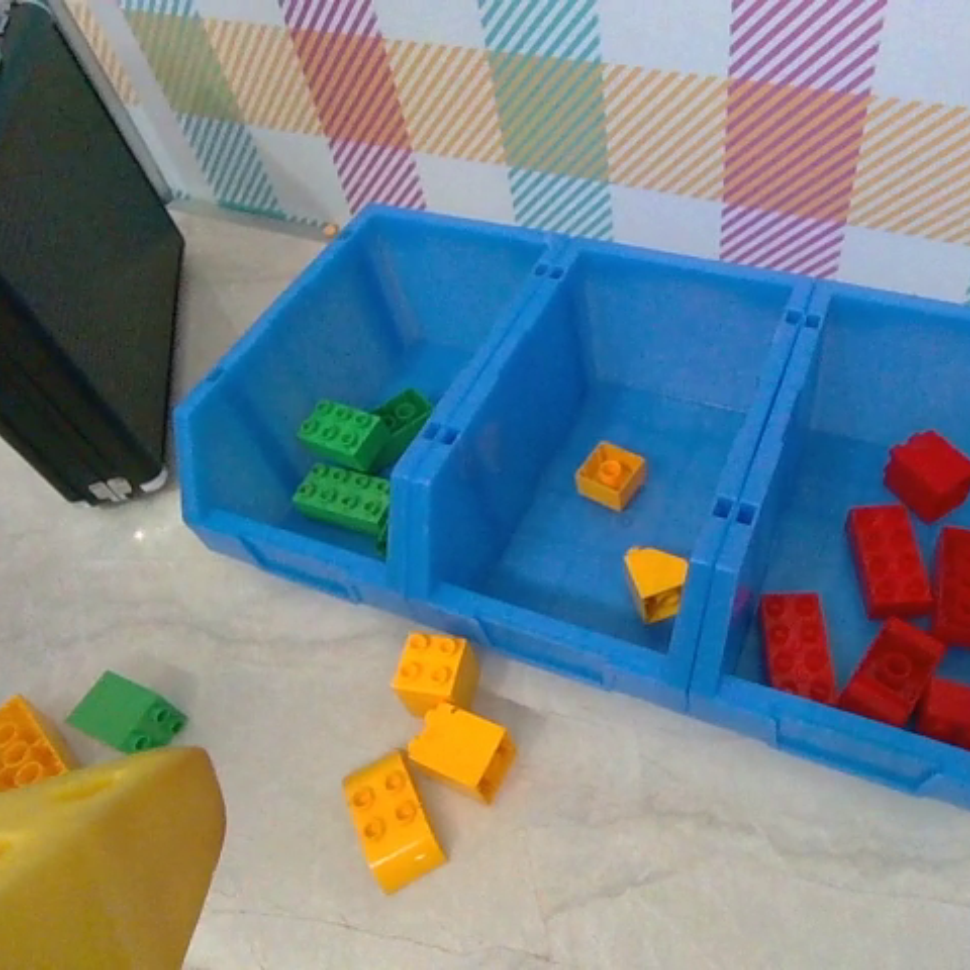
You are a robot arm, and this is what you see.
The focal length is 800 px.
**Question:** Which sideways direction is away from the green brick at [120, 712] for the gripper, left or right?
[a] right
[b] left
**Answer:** a

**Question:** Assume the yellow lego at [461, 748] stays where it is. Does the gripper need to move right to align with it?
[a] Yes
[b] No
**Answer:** b

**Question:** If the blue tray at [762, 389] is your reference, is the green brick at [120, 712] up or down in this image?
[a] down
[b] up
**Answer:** a

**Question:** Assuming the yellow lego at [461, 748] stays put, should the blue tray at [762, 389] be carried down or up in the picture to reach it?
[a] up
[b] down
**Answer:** b

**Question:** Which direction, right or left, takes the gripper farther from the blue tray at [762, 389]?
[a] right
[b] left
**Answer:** b

